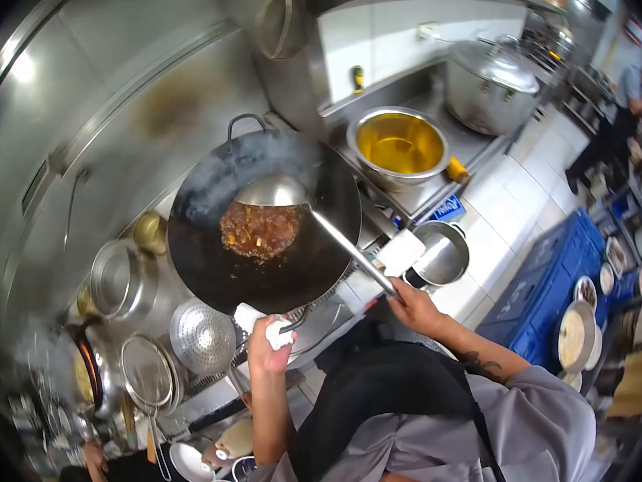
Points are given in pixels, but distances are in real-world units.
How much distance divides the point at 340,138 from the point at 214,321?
0.76 meters

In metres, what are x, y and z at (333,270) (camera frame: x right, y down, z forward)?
(0.027, 0.060, 0.514)

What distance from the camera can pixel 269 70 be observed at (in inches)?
29.49

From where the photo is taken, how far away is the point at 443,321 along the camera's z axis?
42.0 cm

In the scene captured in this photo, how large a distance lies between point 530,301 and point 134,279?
167.2 cm

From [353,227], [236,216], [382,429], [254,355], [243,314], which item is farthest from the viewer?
[236,216]

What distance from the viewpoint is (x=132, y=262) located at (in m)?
0.77

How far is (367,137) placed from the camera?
2.189 ft

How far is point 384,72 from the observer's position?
700mm

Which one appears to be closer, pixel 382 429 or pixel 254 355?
pixel 382 429

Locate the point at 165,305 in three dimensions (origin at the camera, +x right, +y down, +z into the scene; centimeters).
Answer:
(-63.6, 26.6, 84.5)

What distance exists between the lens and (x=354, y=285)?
2.278ft

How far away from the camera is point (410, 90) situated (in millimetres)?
953

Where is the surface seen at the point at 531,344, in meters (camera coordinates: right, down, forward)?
(0.883, 0.444, 0.689)

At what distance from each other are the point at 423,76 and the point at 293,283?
109.7 cm

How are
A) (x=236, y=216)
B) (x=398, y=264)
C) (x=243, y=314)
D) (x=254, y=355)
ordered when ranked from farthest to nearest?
(x=398, y=264), (x=236, y=216), (x=243, y=314), (x=254, y=355)

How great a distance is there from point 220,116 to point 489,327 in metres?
1.48

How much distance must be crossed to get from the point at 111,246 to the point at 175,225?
0.61 metres

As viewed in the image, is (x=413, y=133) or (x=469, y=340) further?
(x=413, y=133)

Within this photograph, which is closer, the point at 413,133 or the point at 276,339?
the point at 276,339

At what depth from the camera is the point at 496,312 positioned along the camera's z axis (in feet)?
3.56

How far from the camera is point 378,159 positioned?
2.338ft

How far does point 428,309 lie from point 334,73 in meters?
0.67
